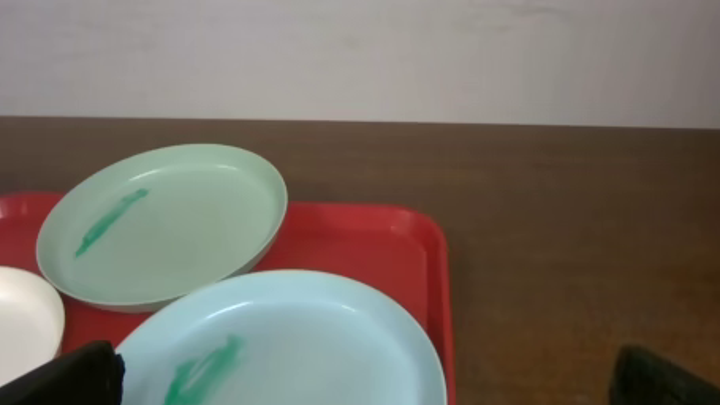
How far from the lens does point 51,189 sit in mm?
504

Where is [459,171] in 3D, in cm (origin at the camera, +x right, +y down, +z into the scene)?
(10.0, -3.1, 51.5)

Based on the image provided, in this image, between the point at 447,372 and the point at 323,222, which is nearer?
the point at 447,372

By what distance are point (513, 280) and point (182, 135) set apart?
16.59 inches

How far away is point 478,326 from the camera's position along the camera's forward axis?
336 millimetres

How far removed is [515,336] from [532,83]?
1.152 feet

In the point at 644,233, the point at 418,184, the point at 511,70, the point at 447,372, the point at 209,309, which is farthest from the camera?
the point at 511,70

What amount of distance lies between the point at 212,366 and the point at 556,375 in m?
0.201

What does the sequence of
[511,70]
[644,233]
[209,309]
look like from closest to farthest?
[209,309]
[644,233]
[511,70]

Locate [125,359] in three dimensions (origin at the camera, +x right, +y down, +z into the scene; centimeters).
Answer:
(-13.3, 8.9, 29.5)

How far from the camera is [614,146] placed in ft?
1.825

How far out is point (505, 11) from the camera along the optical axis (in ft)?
1.784

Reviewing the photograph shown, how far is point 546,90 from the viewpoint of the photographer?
0.585 metres

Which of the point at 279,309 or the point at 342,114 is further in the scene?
the point at 342,114

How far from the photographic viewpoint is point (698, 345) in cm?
31.7

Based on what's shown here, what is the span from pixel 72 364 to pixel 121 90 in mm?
626

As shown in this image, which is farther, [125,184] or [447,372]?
[125,184]

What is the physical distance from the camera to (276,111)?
0.627 m

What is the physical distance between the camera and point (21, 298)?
1.138ft

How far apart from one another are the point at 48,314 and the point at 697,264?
0.456m

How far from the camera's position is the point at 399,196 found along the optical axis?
1.562 ft

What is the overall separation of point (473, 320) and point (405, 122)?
0.331m

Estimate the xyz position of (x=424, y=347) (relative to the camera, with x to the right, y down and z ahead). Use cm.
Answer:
(3.7, 8.3, 29.8)
